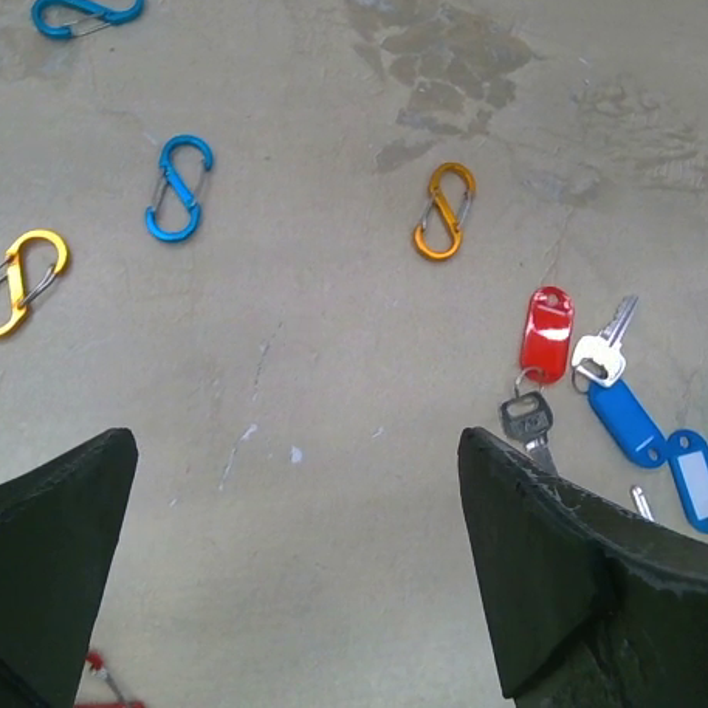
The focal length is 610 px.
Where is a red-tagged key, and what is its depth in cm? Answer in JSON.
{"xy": [546, 344], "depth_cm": 28.1}
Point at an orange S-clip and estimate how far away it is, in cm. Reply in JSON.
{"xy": [453, 223], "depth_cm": 28.6}
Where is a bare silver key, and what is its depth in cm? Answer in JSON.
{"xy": [597, 358], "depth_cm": 28.6}
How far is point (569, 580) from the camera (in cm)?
8.2
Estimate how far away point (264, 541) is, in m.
0.246
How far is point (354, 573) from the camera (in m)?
0.249
